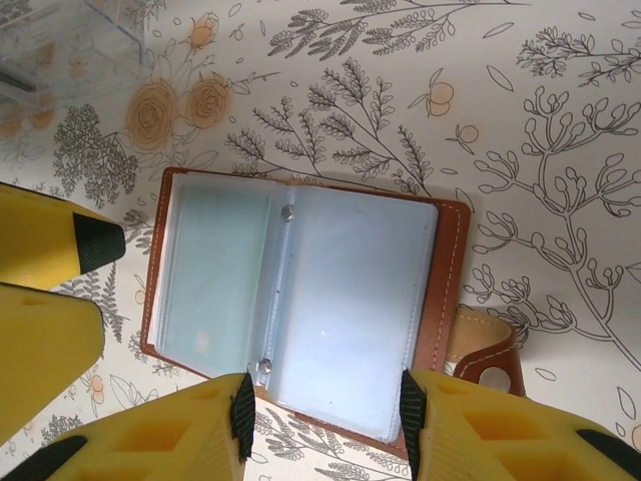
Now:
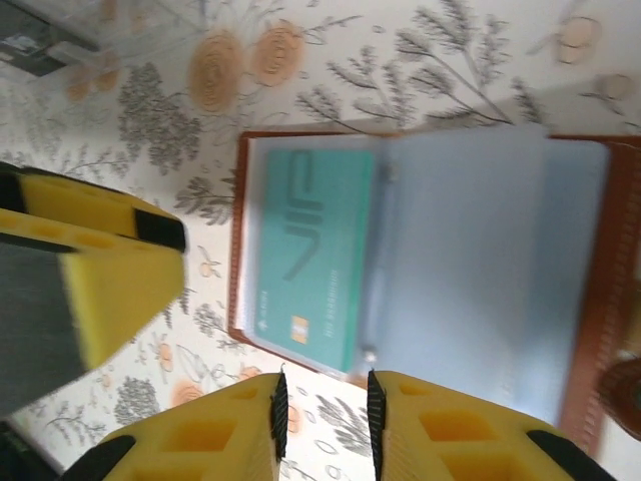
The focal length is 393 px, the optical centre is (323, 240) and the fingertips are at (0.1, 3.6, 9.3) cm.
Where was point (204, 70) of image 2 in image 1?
[142, 113]
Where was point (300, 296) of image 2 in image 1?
[205, 313]
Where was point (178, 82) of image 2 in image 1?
[116, 123]
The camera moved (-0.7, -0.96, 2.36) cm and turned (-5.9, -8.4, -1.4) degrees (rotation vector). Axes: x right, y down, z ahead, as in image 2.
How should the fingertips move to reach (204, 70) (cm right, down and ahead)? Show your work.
Match in image 1: (142, 113)
Lens distortion: small
Corrected for the turn = (142, 113) rotated by (5.9, 8.4, 1.4) degrees = (206, 71)
Parallax in x = 206 - 204 = 2 px, too small to triangulate
Depth ≈ 20.7 cm
Right of the camera = (x - centre x) · depth / focal length = (204 - 323) · 20.7 / 393 = -6.3 cm
Down from the camera = (y - centre y) · depth / focal length = (70 - 240) · 20.7 / 393 = -9.0 cm
Offset = (right, down, depth) - fingertips = (-6.3, -9.0, 20.7) - (0.1, 3.6, 9.3) = (-6.4, -12.6, 11.4) cm
Is that point where the fingertips would close? no
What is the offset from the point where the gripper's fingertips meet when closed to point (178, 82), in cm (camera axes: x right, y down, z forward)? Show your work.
Match in image 1: (116, 123)
Lens distortion: small
Corrected for the turn = (116, 123) rotated by (5.9, 8.4, 1.4) degrees = (182, 82)
Parallax in x = 182 - 178 = 4 px, too small to triangulate
Depth ≈ 21.9 cm
Right of the camera ≈ -8.2 cm
Down from the camera ≈ -8.9 cm
Offset = (right, down, depth) - fingertips = (-8.2, -8.9, 21.9) - (0.1, 3.6, 9.3) = (-8.3, -12.5, 12.6) cm
Is that point where the fingertips would close? no
